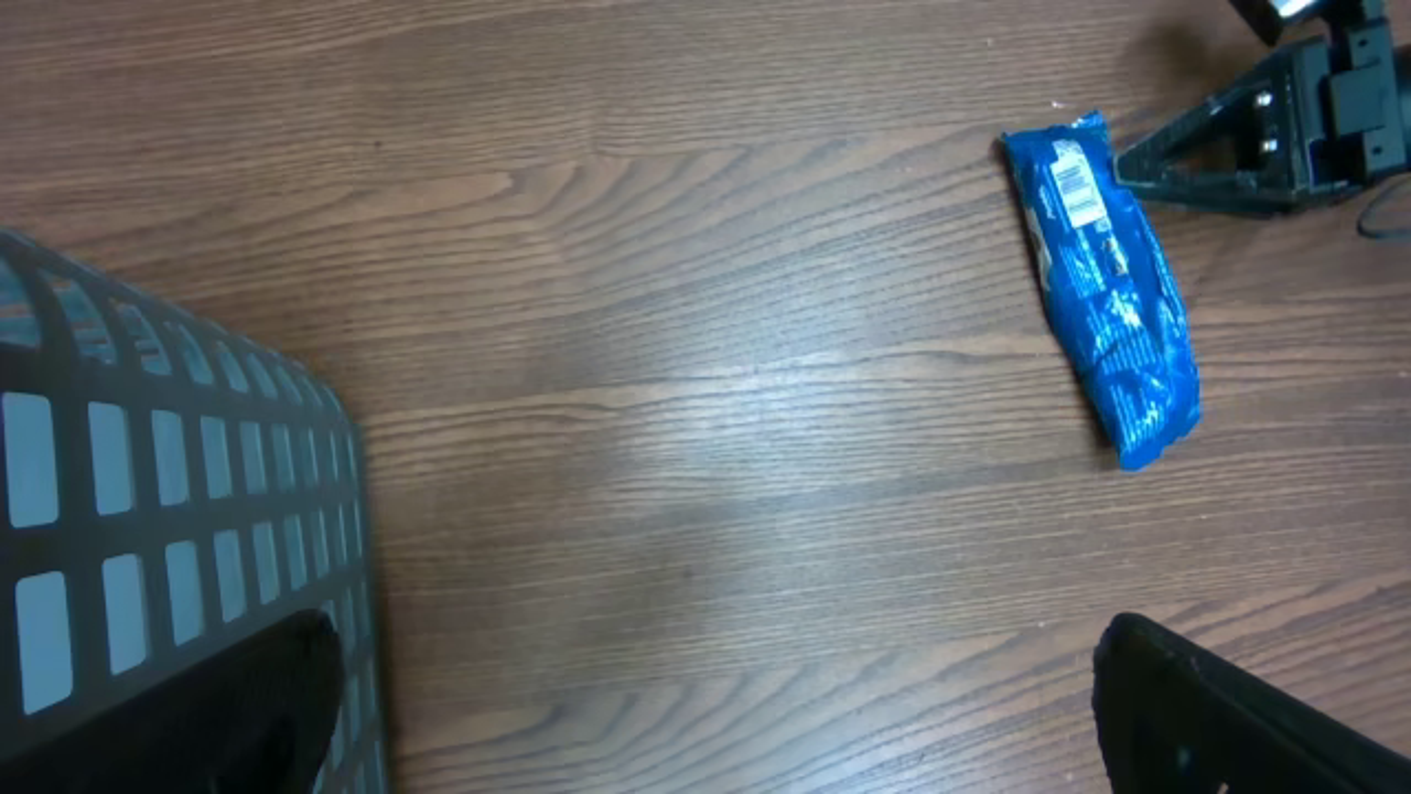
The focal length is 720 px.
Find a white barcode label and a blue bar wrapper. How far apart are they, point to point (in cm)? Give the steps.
White barcode label: at (1085, 208), depth ≈ 38.1 cm
Blue bar wrapper: at (1114, 305), depth ≈ 37.5 cm
Offset across the image ≈ 5.4 cm
Depth offset = 38.1 − 37.5 = 0.6 cm
Total distance = √(offset across the image² + depth offset²) = √(5.4² + 0.6²) = 5.4 cm
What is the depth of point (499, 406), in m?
0.384
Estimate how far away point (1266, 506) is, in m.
0.404
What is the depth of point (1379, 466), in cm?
40.9
